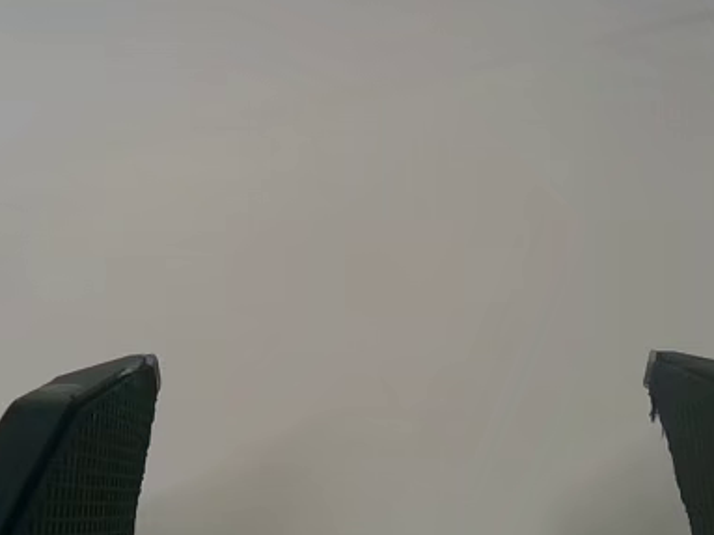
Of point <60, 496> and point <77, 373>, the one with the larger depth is point <77, 373>.
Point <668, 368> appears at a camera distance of 4 in.
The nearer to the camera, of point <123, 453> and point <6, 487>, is point <6, 487>.
